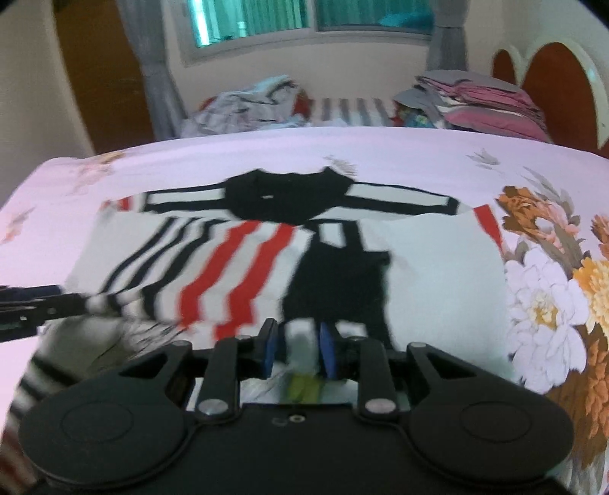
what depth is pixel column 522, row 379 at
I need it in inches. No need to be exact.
6 inches
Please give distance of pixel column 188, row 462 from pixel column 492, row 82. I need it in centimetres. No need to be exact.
126 centimetres
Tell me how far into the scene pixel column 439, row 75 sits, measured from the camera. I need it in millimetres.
825 millimetres
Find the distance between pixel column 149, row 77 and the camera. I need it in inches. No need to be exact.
52 inches
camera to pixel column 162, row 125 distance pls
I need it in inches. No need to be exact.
60 inches
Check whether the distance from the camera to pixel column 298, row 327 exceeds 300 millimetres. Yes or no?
no
